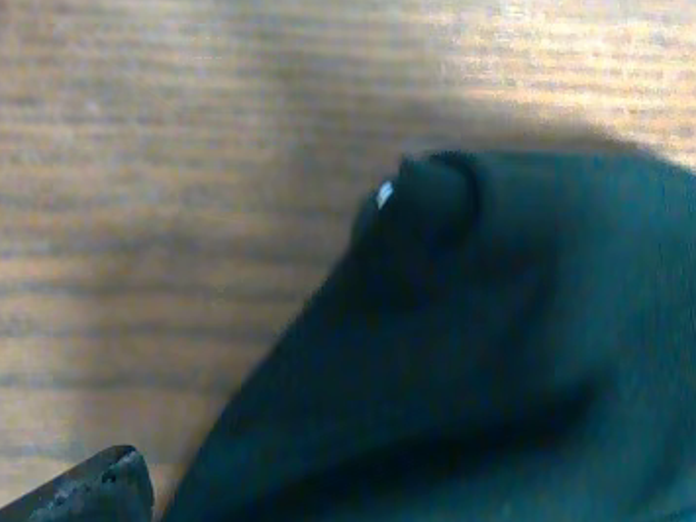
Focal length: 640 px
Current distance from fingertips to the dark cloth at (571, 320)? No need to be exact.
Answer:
3 inches
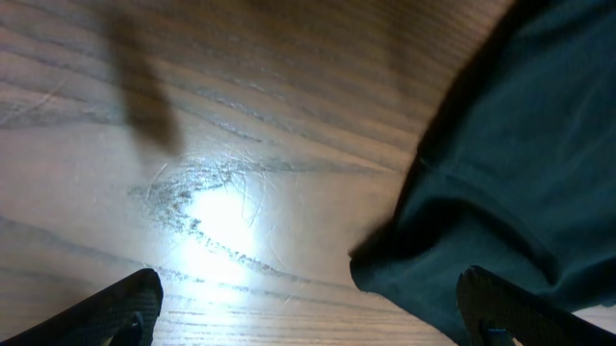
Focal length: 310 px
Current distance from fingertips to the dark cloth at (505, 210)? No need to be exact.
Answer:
6 inches
